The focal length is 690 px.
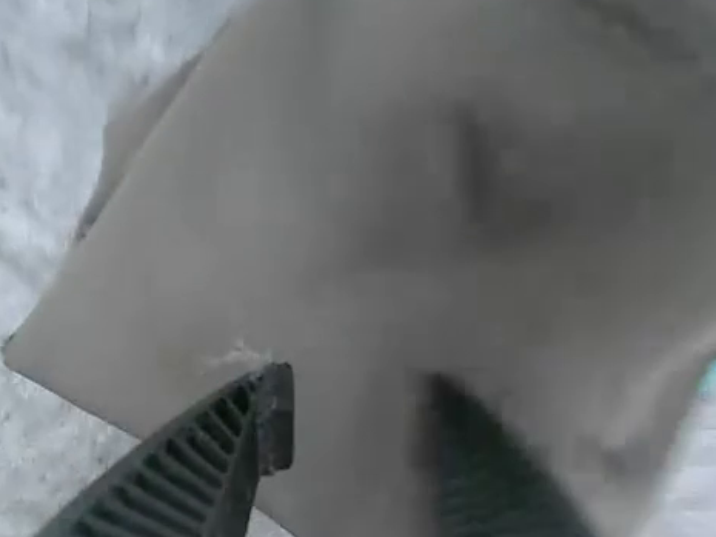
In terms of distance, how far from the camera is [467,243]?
192 mm

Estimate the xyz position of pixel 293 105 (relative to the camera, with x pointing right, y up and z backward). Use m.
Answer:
(-0.018, 0.045, -0.192)

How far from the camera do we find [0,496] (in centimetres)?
23.6

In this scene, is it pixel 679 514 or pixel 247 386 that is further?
pixel 679 514

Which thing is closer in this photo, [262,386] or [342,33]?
[262,386]

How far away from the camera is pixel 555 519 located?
0.093m

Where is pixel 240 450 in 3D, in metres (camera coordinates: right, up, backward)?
(-0.019, -0.029, -0.111)

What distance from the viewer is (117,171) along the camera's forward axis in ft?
0.706

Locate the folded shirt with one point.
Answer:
[453,211]

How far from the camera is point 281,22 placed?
0.192 meters

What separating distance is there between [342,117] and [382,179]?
20 mm

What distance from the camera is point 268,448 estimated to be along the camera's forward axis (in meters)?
0.123

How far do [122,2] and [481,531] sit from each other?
0.599 feet

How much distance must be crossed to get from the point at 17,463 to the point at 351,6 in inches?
7.25

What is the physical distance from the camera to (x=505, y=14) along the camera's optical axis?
194 mm

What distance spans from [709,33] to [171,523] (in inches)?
7.74

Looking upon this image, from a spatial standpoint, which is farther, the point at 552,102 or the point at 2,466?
the point at 2,466

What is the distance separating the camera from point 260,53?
0.192 m
